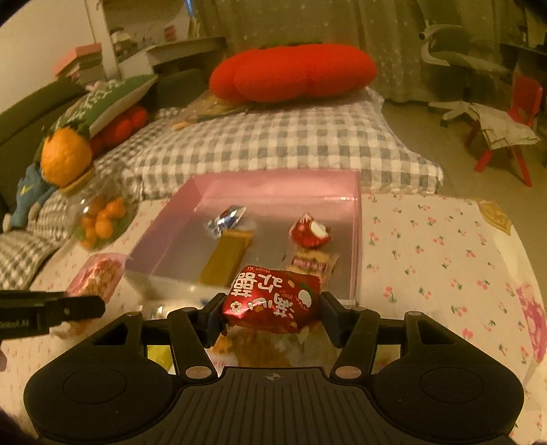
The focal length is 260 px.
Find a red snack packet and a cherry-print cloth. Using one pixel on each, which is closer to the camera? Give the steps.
Red snack packet: at (278, 302), depth ≈ 11.9 cm
Cherry-print cloth: at (434, 258), depth ≈ 24.2 cm
Depths: 11.9 < 24.2
Answer: red snack packet
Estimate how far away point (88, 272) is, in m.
0.174
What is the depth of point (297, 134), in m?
0.376
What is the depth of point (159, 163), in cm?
42.8
